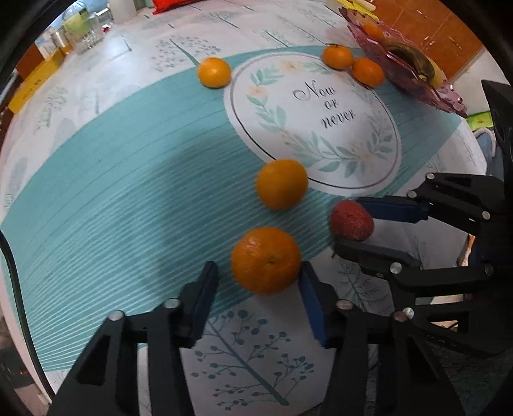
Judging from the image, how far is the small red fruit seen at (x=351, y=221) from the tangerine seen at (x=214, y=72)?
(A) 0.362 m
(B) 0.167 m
B
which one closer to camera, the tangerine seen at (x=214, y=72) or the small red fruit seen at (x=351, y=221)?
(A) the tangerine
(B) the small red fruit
B
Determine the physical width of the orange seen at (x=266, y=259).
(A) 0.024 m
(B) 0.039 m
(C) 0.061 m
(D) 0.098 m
B
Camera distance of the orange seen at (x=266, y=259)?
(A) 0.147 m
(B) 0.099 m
B
